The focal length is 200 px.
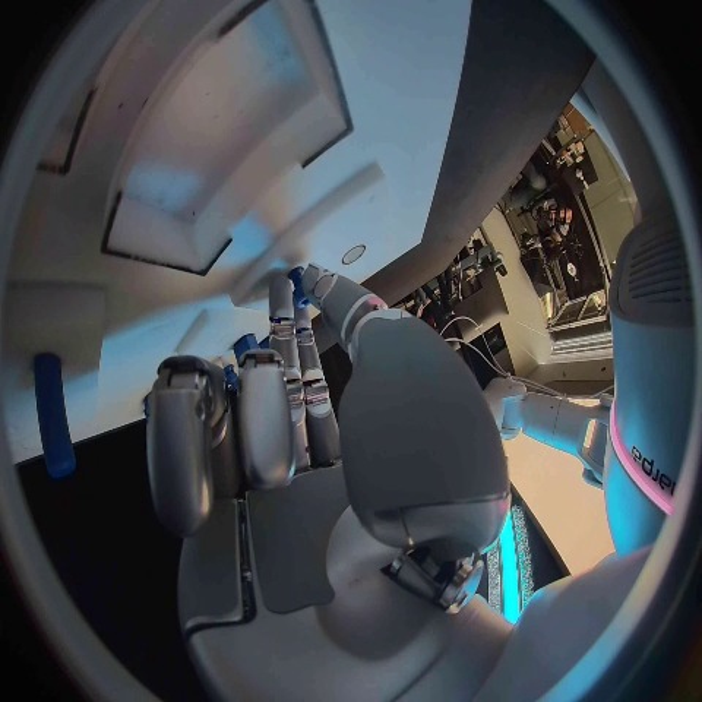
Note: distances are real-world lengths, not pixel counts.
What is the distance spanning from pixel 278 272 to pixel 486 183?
24.1 cm

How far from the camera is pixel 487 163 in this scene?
0.410ft

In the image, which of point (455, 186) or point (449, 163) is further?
point (455, 186)

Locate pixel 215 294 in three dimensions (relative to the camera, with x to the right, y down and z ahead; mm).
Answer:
(-80, -27, 104)

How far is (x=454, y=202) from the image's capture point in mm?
176

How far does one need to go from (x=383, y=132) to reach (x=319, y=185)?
0.120 feet

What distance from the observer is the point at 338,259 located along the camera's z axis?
0.485 ft

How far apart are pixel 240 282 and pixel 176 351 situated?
78 millimetres

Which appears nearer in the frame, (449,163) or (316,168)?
(316,168)

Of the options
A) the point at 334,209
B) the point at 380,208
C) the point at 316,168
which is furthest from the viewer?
the point at 380,208

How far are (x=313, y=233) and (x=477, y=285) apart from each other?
5.388ft

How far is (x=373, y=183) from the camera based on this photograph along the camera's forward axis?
9.3cm

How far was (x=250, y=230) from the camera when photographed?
8.1 centimetres

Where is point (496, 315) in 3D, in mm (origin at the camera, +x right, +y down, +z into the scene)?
(1184, -218, 1267)

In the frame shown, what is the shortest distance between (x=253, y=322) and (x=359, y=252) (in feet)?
0.34

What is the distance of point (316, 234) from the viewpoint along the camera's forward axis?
107mm

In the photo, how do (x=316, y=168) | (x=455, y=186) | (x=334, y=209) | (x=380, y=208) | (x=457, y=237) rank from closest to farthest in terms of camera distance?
1. (x=316, y=168)
2. (x=334, y=209)
3. (x=380, y=208)
4. (x=455, y=186)
5. (x=457, y=237)

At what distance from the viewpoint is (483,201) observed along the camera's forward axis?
20.6cm

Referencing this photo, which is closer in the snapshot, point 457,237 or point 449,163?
point 449,163

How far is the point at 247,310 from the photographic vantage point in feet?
0.46

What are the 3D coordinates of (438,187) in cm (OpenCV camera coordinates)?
(7.9, -11.1, 13.5)

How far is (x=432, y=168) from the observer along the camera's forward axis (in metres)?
0.11

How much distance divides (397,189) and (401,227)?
5.8 cm
